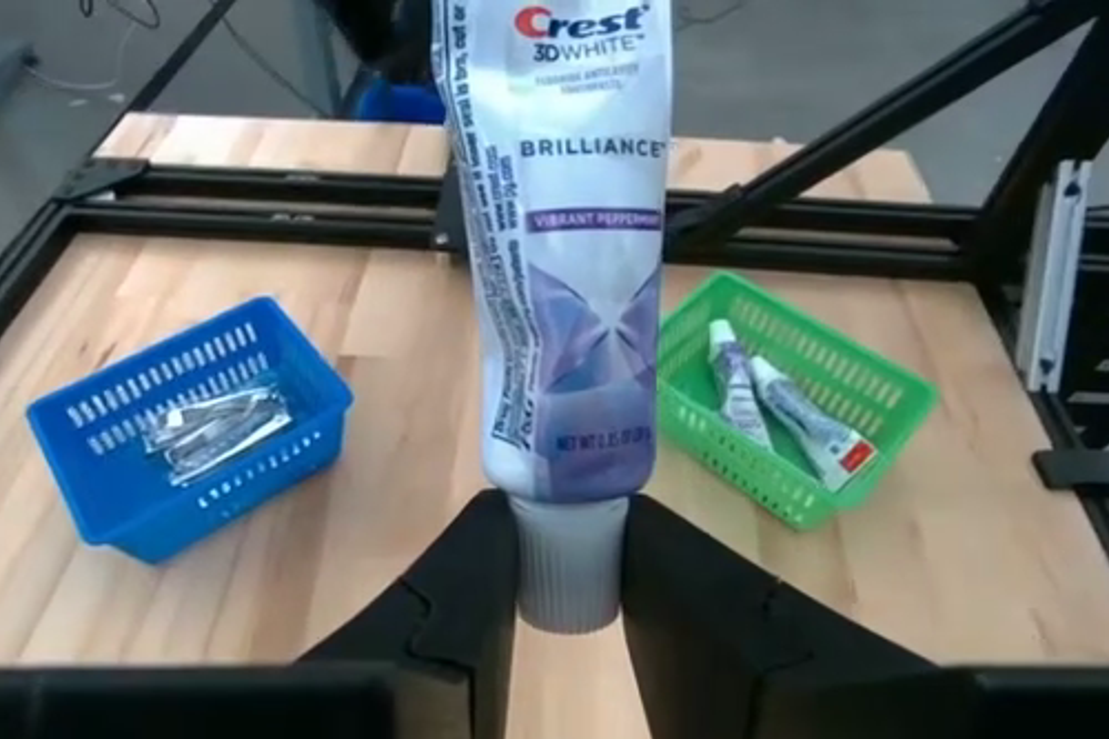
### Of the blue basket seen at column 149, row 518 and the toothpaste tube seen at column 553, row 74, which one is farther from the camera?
blue basket

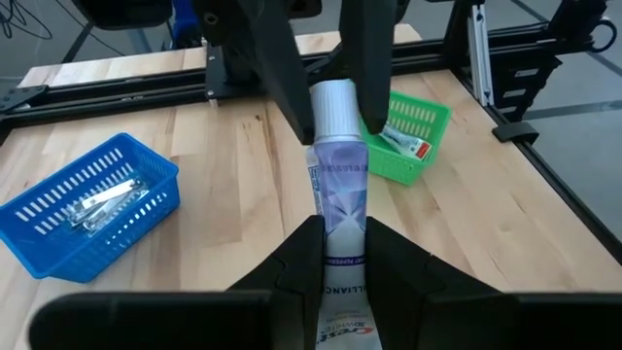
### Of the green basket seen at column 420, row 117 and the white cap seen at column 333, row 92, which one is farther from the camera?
green basket

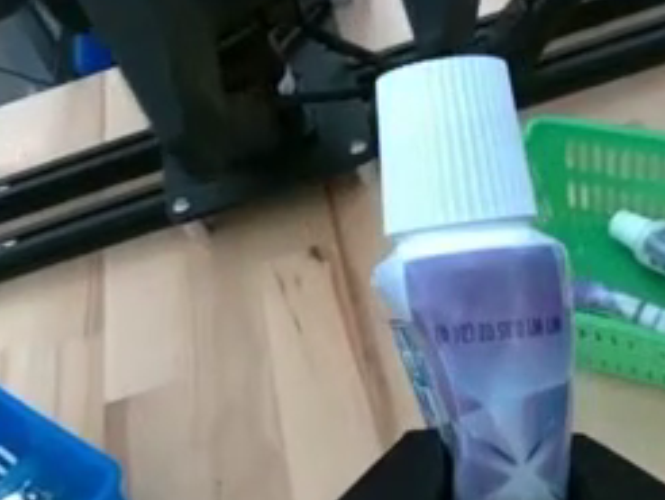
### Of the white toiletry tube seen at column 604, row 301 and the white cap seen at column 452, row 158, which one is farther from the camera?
white toiletry tube

